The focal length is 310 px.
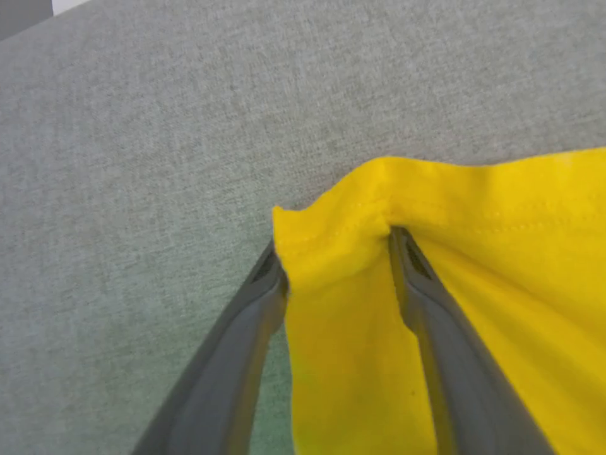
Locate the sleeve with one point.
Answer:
(528, 202)

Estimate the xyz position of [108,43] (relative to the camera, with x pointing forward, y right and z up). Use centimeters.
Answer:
(11.0, -6.9, 6.5)

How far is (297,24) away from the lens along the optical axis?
0.10 meters

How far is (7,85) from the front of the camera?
0.378ft

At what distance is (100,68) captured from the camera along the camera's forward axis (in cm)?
11.0

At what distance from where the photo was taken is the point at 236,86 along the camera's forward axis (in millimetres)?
104

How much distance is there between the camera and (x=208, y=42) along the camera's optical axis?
0.343ft

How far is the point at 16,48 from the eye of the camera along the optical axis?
11.4 centimetres

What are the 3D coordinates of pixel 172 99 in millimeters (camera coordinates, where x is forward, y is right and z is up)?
(107, -45, 44)

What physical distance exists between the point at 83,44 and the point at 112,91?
0.02 m

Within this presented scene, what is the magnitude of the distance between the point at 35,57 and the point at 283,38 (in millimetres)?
92

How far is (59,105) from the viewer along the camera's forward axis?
0.370 feet

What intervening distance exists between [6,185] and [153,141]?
5.9 centimetres

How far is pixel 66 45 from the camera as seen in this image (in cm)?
11.2
